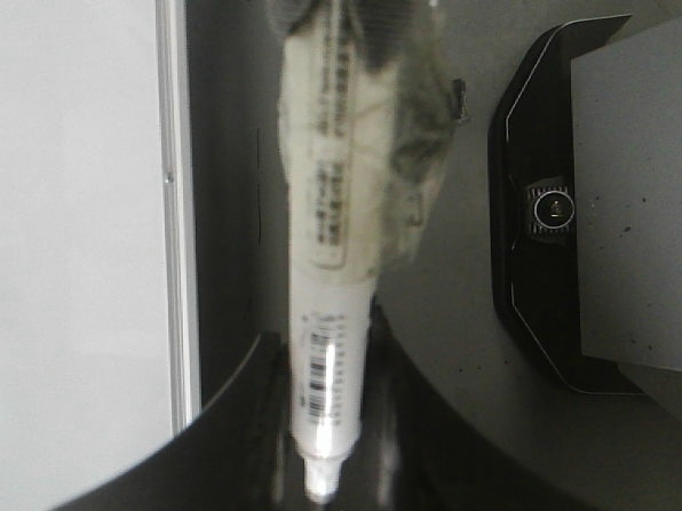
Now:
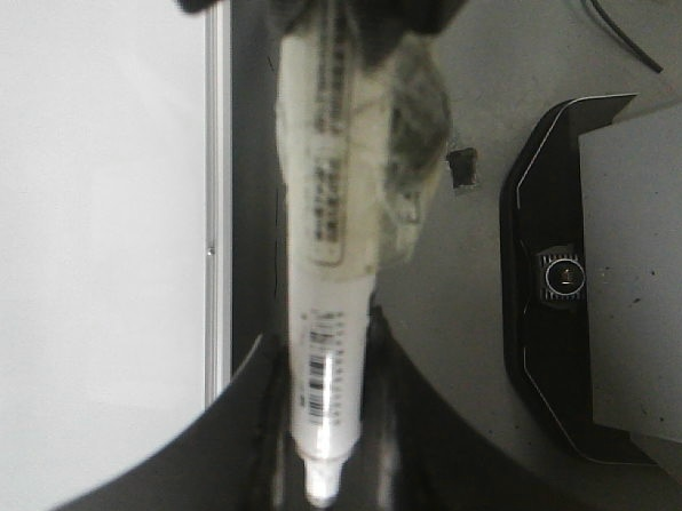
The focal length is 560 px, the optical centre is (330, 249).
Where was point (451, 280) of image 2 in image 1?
[439, 219]
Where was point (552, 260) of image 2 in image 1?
[540, 192]
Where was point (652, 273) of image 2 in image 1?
[644, 200]
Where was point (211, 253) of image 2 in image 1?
[168, 180]
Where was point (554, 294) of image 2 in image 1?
[543, 228]
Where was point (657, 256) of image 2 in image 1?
[649, 182]
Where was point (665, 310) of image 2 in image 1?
[656, 237]
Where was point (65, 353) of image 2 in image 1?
[9, 289]
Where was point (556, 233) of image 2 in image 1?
[546, 165]
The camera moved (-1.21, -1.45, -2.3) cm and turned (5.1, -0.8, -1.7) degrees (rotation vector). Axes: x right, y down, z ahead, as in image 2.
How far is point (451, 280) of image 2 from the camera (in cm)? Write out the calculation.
Match in image 1: (439, 219)
Lens distortion: small
Without the rotation = (439, 219) rotated by (-5.1, 0.8, 1.7) degrees = (447, 272)
Parallax in y = 272 - 280 = -8 px, too small to triangulate
Depth ≈ 96.5 cm
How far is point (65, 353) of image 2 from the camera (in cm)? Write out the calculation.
Match in image 1: (9, 289)
Lens distortion: small
Without the rotation = (9, 289) rotated by (-5.1, 0.8, 1.7) degrees = (15, 330)
Parallax in x = 15 - 65 = -50 px
Pixels from centre = 15 - 330 = -315 px
Depth = (focal length × move right - pixels from centre × move ahead) / parallax = (560 × (-1.21) - (-315) × (-2.3)) / (-50) = (-677.6 - 724.5) / (-50) = -1402.1 / (-50) = 28.0 cm
